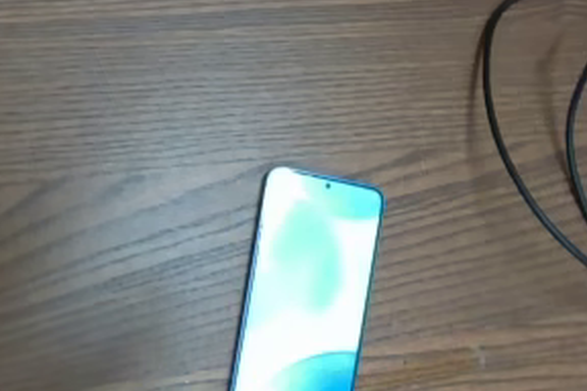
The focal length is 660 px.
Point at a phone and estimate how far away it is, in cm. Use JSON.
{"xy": [321, 210], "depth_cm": 39.8}
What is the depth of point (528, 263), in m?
0.44
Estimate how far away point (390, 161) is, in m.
0.42
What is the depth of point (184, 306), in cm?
39.0
